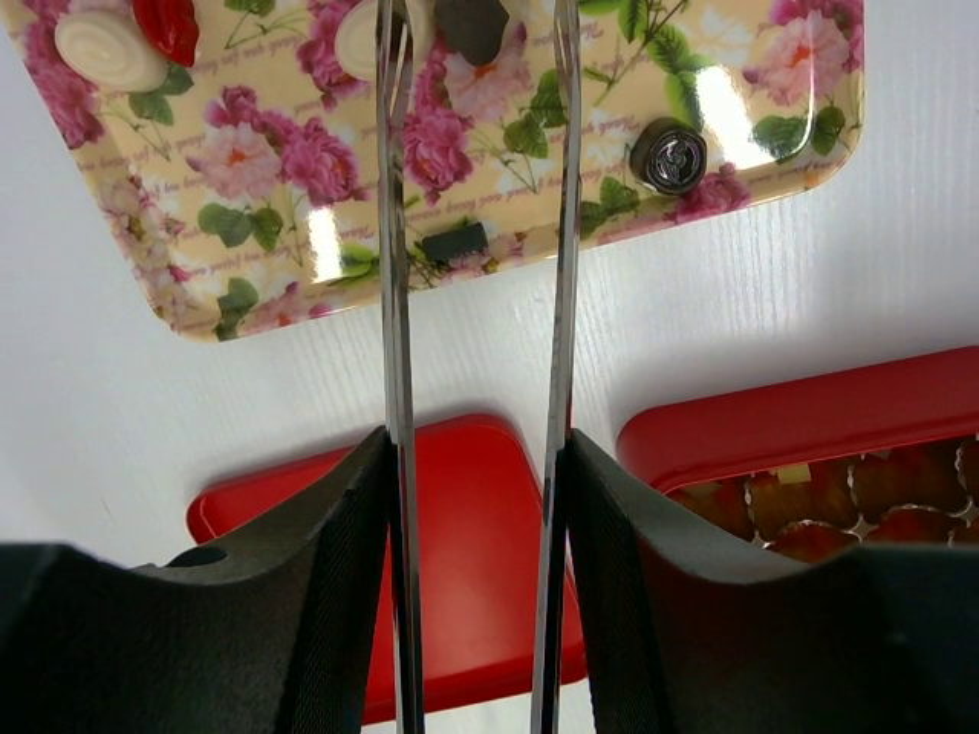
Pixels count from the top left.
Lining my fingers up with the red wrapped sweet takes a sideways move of 4.5 inches left.
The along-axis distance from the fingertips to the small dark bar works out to 4.7 inches.
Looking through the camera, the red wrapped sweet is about 8.5 inches away.
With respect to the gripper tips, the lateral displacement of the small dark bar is 0.4 inches left.
